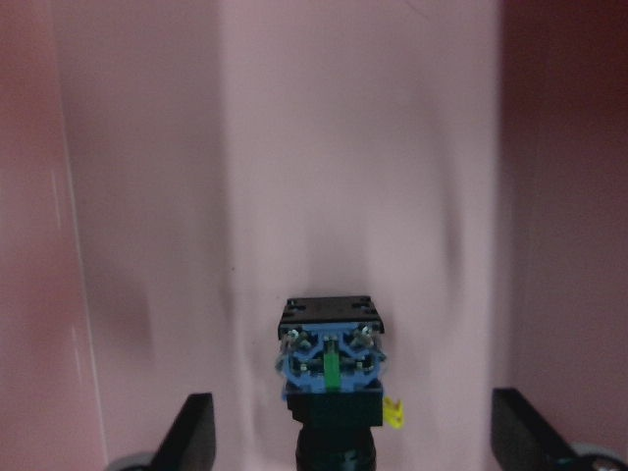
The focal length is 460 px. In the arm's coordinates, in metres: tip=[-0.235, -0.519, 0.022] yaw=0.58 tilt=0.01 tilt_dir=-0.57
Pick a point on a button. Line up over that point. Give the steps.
Button: pixel (357, 432)
Spot straight below the gripper: (349, 401)
Offset right in the image ≈ 0.003 m
Offset up in the image ≈ -0.009 m
Image right, in the arm's axes = (cos(yaw), sin(yaw)) = (cos(0.58), sin(0.58)) = (0.836, 0.548)
Image up, in the arm's axes = (-sin(yaw), cos(yaw)) = (-0.548, 0.836)
Move = offset right × image right + offset up × image up = 0.003 × (0.836, 0.548) + (-0.009) × (-0.548, 0.836) = (0.007, -0.006) m
New position = tip + move = (-0.235, -0.519) + (0.007, -0.006) = (-0.228, -0.525) m
Distance to move = √(0.007² + (-0.006)²) = 0.009 m
Lined up to begin with (within 0.02 m)? 0.009 < 0.02, so yes
